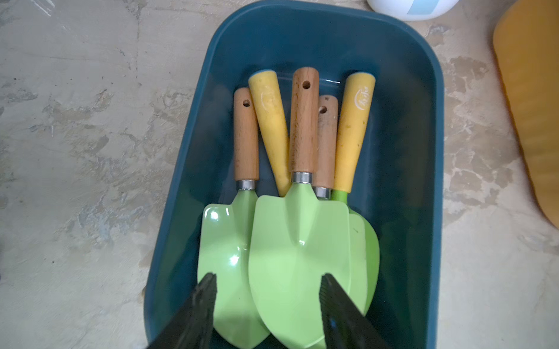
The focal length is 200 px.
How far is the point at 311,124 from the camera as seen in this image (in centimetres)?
15.4

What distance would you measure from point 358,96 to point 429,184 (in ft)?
0.285

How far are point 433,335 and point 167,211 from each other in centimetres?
15.9

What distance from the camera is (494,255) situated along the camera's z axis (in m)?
0.179

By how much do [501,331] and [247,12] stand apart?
306 mm

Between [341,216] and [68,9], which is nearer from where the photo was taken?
[341,216]

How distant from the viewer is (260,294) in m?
0.142

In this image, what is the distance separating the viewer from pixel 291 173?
15.9cm

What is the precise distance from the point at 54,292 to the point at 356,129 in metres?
0.297

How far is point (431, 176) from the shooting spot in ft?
0.416

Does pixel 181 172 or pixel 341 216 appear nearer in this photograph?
pixel 181 172

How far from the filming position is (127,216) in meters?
0.182

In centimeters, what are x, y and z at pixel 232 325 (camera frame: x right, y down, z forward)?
(-3.2, 9.7, 13.8)

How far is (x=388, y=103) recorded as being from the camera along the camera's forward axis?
0.180m

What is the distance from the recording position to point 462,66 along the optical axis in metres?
0.209

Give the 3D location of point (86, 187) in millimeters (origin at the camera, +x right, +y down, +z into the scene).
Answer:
(-185, 12, 186)

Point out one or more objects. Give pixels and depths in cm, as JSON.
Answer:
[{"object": "teal box", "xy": [426, 151], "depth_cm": 13.5}]

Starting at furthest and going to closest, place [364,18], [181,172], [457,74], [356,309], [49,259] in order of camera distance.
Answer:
[457,74] > [49,259] > [364,18] > [181,172] > [356,309]
